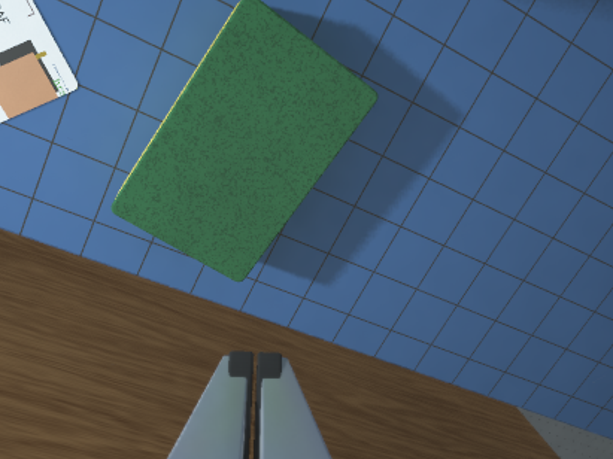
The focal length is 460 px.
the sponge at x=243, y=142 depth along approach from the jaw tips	114 millimetres
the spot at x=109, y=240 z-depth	252 millimetres
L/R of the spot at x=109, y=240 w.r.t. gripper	Left
